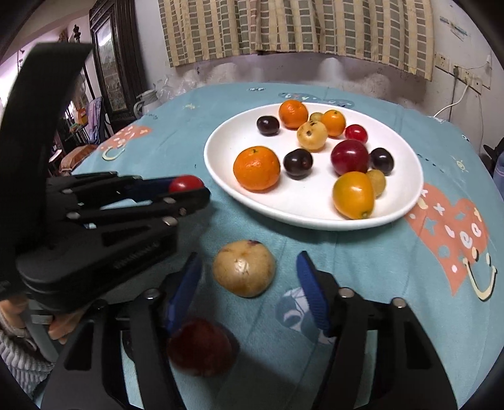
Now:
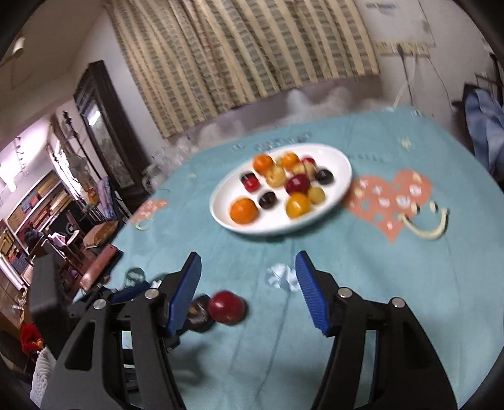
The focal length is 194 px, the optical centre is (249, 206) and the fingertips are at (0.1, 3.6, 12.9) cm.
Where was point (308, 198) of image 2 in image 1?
[371, 184]
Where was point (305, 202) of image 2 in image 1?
[369, 189]
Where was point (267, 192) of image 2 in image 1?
[302, 151]
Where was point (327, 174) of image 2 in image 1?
[387, 157]
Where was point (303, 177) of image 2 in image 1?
[361, 148]
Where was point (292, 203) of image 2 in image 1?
[348, 183]
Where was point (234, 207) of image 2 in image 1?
[245, 158]
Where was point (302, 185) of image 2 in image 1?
[358, 160]
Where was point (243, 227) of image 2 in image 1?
[251, 195]
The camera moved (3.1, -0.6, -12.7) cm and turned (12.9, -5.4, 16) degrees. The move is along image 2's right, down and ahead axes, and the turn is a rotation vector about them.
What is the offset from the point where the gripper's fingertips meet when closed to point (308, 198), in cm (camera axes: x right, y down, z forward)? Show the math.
Match in image 1: (371, 184)
Lens distortion: too large to triangulate
Estimated depth ≈ 25.4 cm
Right of the camera ≈ 7.9 cm
Down from the camera ≈ -1.1 cm
Offset = (right, down, depth) - fingertips = (7.9, -1.1, 25.4) - (0.1, 3.6, 12.9) = (7.8, -4.7, 12.5) cm
Would the fingertips close on that exact spot? no
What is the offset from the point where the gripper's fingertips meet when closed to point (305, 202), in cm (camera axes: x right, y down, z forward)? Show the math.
Match in image 1: (369, 189)
Lens distortion: too large to triangulate
Estimated depth ≈ 24.8 cm
Right of the camera ≈ 7.4 cm
Down from the camera ≈ -0.5 cm
Offset = (right, down, depth) - fingertips = (7.4, -0.5, 24.8) - (0.1, 3.6, 12.9) = (7.3, -4.1, 11.9) cm
Would the fingertips close on that exact spot? no
